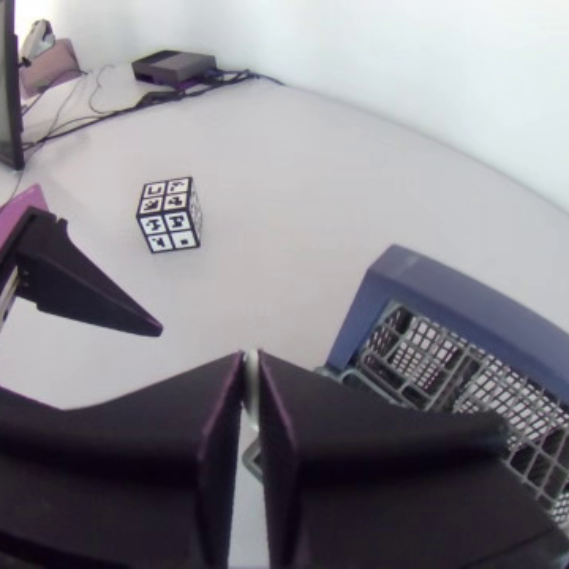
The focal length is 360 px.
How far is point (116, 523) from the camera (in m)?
0.032
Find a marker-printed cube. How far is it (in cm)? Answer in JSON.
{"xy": [168, 214], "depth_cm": 37.6}
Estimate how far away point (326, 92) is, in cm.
66.4
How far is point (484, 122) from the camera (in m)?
0.449
